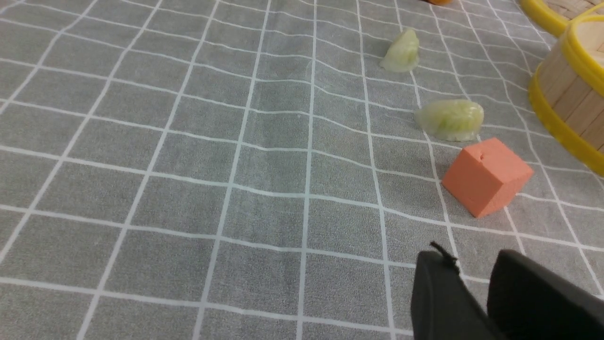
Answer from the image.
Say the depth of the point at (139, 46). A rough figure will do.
about 13 in
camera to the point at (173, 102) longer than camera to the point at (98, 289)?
yes
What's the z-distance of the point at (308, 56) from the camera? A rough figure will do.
about 15 in
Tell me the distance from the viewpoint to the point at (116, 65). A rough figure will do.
about 12 in
